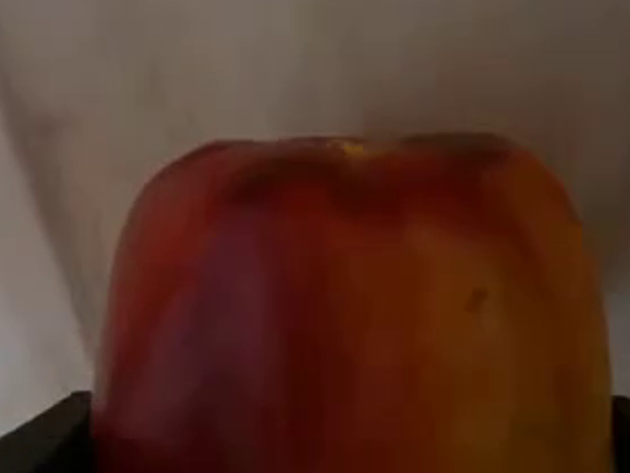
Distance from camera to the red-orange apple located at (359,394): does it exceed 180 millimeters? No.
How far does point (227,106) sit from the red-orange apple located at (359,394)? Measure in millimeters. 75
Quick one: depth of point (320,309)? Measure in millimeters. 76
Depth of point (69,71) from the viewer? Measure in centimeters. 14.1
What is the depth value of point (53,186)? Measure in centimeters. 15.2
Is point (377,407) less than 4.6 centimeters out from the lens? No.
